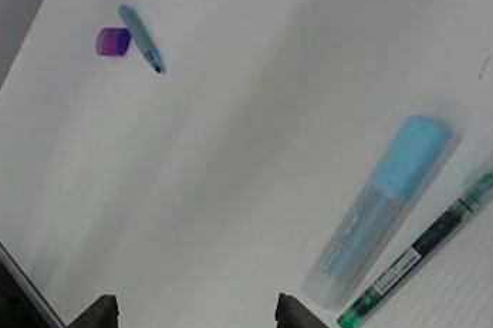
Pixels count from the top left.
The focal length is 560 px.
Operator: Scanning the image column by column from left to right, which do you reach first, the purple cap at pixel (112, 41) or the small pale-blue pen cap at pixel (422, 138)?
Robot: the purple cap
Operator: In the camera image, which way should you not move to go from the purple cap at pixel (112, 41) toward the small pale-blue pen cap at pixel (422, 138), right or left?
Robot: left
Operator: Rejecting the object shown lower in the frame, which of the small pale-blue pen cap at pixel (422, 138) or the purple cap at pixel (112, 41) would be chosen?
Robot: the purple cap
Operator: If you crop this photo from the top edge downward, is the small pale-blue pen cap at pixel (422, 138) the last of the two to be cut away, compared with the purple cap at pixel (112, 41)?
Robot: yes
